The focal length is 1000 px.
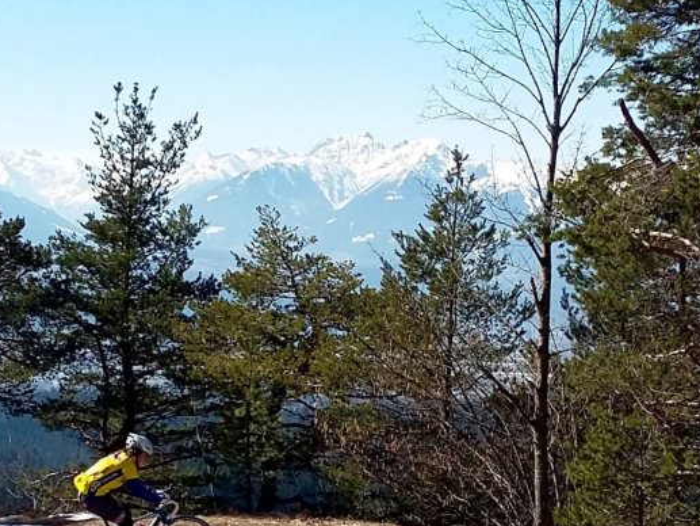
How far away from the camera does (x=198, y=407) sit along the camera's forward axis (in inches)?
1077

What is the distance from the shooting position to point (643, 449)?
1712 cm

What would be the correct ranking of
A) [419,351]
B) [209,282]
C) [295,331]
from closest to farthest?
1. [419,351]
2. [295,331]
3. [209,282]

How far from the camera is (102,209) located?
27636 millimetres

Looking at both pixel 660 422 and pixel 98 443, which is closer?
pixel 660 422

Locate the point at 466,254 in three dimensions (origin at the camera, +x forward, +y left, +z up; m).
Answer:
(22.60, -2.60, 0.17)

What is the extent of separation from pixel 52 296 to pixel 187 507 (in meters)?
7.16

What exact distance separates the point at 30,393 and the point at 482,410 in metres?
14.3

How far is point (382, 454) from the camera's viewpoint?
70.3ft

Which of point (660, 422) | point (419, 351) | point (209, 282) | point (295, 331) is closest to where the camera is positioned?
point (660, 422)

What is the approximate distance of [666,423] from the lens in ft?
51.4

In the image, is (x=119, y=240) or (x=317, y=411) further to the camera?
(x=119, y=240)

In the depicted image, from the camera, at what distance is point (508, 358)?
17598 mm

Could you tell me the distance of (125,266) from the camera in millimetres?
25877

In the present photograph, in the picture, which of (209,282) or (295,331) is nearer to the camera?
(295,331)

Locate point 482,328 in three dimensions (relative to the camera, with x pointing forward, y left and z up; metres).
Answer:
(19.05, -2.52, -1.26)

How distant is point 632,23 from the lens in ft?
47.1

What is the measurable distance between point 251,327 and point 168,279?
3.77 metres

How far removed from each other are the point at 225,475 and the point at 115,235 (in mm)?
6987

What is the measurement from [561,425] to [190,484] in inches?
422

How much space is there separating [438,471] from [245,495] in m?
7.27

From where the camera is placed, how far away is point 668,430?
52.2 ft

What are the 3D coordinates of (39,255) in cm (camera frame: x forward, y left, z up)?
(2636, 816, 18)
